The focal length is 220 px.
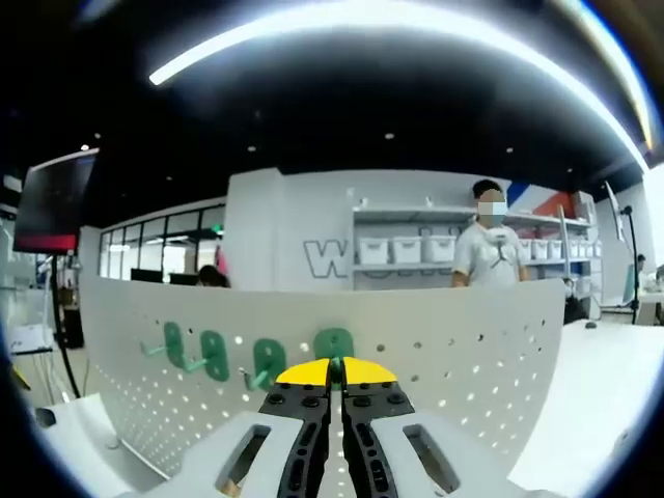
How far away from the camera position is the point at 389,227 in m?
2.570

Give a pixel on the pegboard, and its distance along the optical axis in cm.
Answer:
(457, 352), 13.0 cm

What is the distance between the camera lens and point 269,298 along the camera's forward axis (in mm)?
146

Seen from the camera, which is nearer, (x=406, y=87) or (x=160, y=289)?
(x=160, y=289)

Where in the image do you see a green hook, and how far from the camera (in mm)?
(334, 343), 132 mm

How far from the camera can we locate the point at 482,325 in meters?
0.130

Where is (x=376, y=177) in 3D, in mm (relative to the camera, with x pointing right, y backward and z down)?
(523, -2740, -1038)

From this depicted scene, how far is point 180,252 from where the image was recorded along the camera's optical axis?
3423mm

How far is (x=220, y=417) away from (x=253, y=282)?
2.633 metres

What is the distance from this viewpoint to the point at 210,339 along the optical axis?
147 mm

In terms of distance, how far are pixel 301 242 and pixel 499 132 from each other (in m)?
2.889

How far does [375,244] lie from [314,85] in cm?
160.7

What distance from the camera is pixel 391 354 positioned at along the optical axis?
5.31 inches

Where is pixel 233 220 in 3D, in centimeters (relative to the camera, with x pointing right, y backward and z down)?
(-137.0, -269.3, -48.4)

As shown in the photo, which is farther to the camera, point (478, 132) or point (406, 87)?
point (478, 132)

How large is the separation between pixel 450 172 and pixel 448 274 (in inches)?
57.76

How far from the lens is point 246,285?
2.589 m

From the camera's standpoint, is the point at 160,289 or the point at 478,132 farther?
the point at 478,132

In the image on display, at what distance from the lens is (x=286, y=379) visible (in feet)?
0.267
